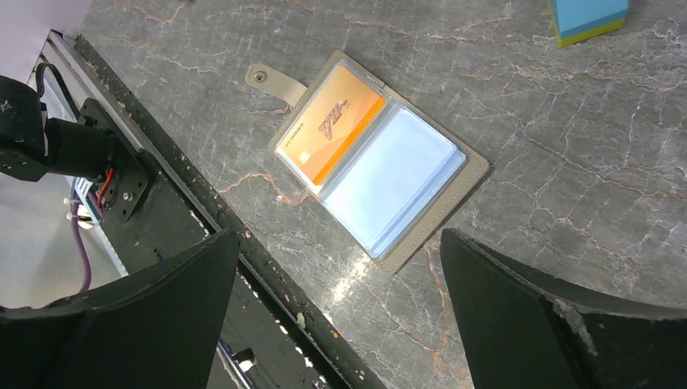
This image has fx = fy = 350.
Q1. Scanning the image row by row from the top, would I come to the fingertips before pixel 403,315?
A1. Yes.

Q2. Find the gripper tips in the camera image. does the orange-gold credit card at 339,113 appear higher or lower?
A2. In the camera image, the orange-gold credit card at 339,113 appears higher than the gripper tips.

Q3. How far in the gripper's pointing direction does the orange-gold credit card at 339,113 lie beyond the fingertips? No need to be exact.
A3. 14 cm ahead.

